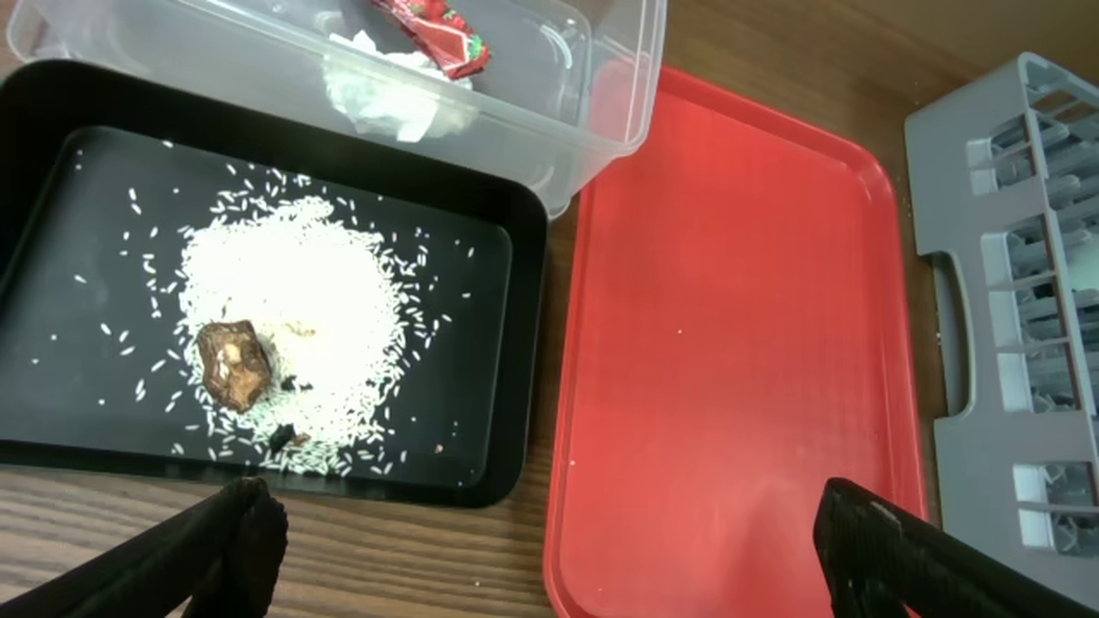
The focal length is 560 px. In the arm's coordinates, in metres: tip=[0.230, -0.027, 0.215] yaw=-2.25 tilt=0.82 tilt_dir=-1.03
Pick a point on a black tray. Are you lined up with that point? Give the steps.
Black tray: at (90, 119)
Going straight down, the gripper lands at: (403, 492)
Gap right in the picture ≈ -0.177 m
Gap up in the picture ≈ 0.186 m
Picture right, in the arm's axes = (cos(yaw), sin(yaw)) = (cos(-2.25), sin(-2.25)) = (-0.628, -0.778)
Picture up, in the arm's axes = (-sin(yaw), cos(yaw)) = (0.778, -0.628)
Move = gap right * picture right + gap up * picture up = -0.177 * (-0.628, -0.778) + 0.186 * (0.778, -0.628) = (0.256, 0.021) m
Goal = tip + move = (0.230, -0.027) + (0.256, 0.021) = (0.486, -0.006) m
Length of the move = sqrt(0.256^2 + 0.021^2) = 0.257 m
Lined up (within 0.02 m)? 0.257 >= 0.02, so no
